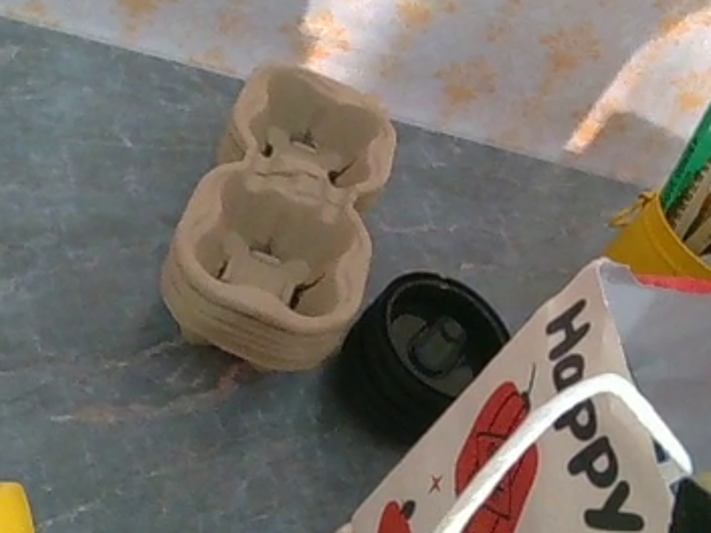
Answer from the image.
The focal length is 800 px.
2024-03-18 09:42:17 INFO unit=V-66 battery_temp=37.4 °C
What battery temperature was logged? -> 37.4 °C
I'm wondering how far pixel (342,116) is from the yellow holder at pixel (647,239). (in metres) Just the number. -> 0.226
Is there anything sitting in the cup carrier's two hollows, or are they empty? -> Both hollows of the cup carrier are empty.
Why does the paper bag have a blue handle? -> The handle on the paper bag is actually white, not blue.
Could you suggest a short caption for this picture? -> Takeaway supplies on a grey marbled surface
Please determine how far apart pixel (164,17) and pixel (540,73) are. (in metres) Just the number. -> 0.327
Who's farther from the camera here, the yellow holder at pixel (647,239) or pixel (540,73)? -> pixel (540,73)
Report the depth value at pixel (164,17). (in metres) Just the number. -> 0.617
